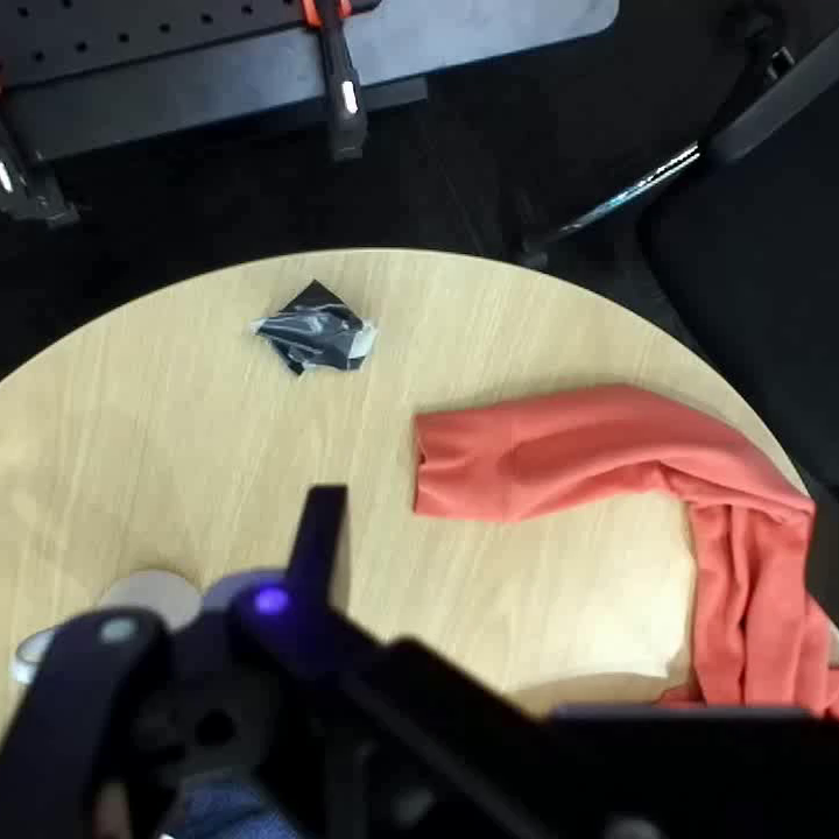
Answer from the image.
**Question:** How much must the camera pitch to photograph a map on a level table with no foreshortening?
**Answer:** 15 degrees

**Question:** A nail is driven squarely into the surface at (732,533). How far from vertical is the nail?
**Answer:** 10 degrees

